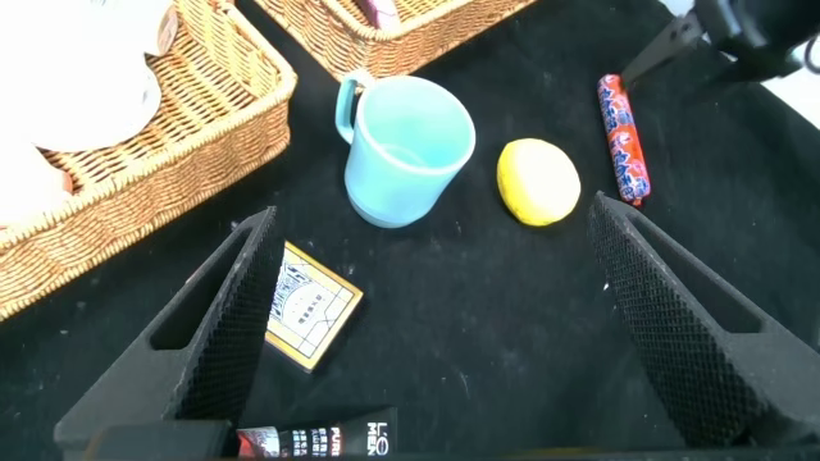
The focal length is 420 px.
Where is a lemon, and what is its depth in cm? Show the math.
Location: (540, 183)
Endpoints: (538, 140), (538, 224)
Size in pixels = 224 - 140 = 84 px
Real size ≈ 7.2 cm
Depth = focal length * real size / size in pixels = 420 * 7.2 / 84 = 36.0 cm
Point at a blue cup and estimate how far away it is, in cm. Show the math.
Location: (411, 136)
Endpoints: (405, 76), (405, 224)
Size in pixels = 224 - 76 = 148 px
Real size ≈ 10.7 cm
Depth = focal length * real size / size in pixels = 420 * 10.7 / 148 = 30.4 cm
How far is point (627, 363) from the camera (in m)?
0.333
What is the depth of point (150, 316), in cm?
26.1
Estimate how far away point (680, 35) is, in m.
0.337
